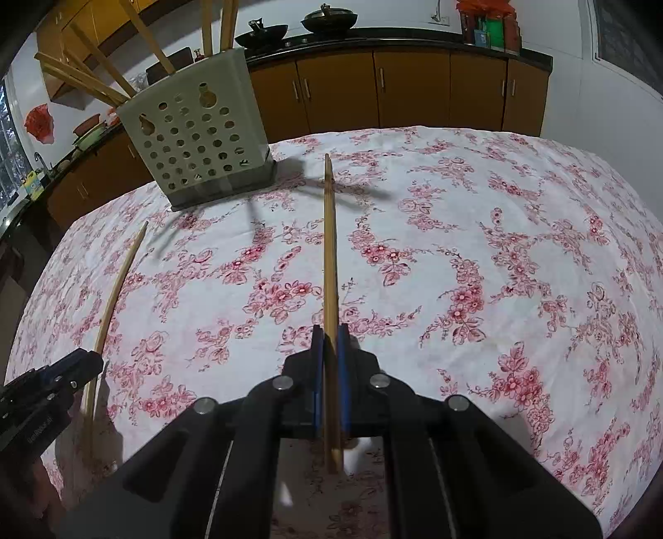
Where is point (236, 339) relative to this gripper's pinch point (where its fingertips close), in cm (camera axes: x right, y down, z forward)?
(-5.6, 0.5, 1.1)

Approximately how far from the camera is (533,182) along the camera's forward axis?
20.3cm

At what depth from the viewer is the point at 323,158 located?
267 millimetres

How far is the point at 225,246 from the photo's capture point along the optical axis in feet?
0.643

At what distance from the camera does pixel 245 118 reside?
18.7cm

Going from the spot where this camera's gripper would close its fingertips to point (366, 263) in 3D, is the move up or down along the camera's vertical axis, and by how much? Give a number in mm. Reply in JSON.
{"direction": "up", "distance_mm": 41}

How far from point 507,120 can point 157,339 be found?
182.6cm

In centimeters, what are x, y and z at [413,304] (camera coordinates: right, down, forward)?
(4.8, 2.0, 13.9)

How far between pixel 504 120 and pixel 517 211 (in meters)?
1.556

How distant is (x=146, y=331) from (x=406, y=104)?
1448mm

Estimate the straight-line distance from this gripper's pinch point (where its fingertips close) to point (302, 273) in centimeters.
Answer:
5.3

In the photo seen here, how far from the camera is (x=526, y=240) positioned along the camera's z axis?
155 millimetres

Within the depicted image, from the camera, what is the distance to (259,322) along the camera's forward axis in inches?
5.75

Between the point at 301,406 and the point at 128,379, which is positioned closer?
the point at 301,406

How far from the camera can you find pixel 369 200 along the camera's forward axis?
20.7 centimetres

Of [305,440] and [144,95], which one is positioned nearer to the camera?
[305,440]

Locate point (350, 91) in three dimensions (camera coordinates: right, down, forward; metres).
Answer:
(0.105, -0.915, 1.067)

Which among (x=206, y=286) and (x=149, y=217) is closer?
(x=206, y=286)

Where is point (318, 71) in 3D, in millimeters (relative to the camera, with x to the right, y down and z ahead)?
(-54, -983, 978)

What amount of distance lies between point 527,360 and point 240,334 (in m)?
0.167

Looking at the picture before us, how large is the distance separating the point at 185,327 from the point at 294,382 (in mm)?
116

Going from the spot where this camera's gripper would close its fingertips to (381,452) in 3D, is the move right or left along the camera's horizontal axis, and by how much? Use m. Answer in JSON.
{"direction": "right", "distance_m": 0.022}

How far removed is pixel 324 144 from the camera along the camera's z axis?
0.960 feet

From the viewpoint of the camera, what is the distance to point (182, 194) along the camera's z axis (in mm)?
241

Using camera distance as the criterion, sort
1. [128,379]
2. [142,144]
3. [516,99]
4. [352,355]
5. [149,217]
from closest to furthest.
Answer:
[352,355] < [128,379] < [142,144] < [149,217] < [516,99]

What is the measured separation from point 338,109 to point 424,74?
508 millimetres

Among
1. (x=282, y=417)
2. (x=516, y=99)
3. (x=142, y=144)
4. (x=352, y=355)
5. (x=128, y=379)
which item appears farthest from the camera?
(x=516, y=99)
